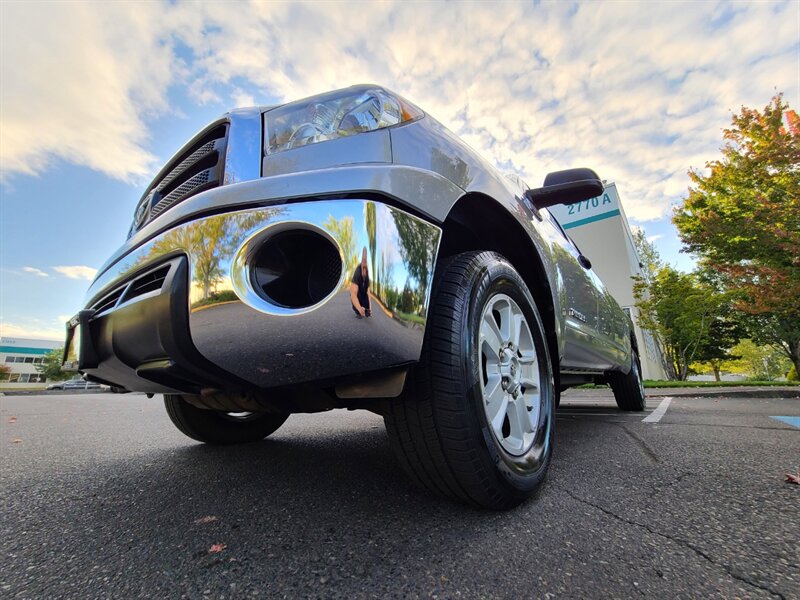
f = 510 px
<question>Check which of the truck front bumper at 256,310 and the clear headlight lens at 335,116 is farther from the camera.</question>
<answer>The clear headlight lens, it's more distant.</answer>
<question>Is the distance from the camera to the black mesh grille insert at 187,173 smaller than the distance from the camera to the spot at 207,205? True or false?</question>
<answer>False</answer>
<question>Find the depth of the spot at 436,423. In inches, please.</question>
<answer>62 in or so.</answer>
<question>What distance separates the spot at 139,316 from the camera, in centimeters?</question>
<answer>About 153 cm from the camera.</answer>
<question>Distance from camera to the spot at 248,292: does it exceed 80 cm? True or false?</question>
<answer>True</answer>
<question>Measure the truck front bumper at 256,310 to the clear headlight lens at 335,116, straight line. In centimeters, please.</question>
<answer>roughly 76 cm</answer>
